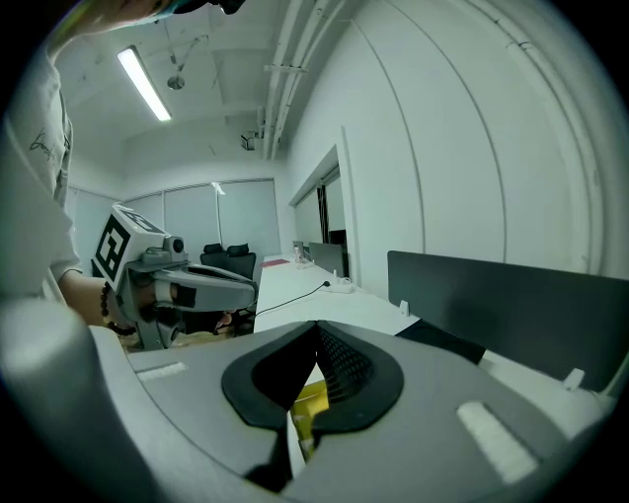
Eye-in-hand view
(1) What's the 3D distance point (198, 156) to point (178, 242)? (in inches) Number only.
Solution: 147.9
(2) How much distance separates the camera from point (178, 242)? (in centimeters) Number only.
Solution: 15.3
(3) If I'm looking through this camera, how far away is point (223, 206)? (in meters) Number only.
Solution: 2.681
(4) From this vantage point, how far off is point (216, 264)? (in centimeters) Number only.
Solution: 243.1
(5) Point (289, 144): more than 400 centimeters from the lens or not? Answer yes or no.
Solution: No.
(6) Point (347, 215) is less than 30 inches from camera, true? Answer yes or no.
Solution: No.
